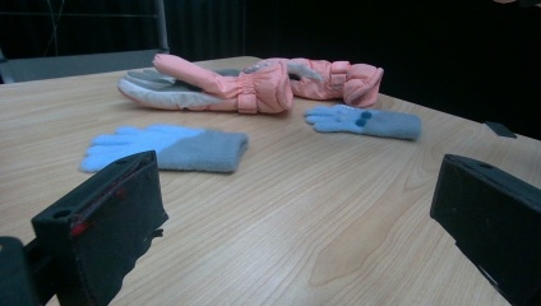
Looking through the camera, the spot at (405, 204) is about 211 millimeters away.
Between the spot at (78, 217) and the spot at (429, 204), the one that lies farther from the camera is the spot at (429, 204).
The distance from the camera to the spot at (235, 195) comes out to 206 millimeters.
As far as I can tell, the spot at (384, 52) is 610 millimeters from the camera.
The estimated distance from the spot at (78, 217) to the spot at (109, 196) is 9 millimeters.
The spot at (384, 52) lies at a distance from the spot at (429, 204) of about 494 millimeters.
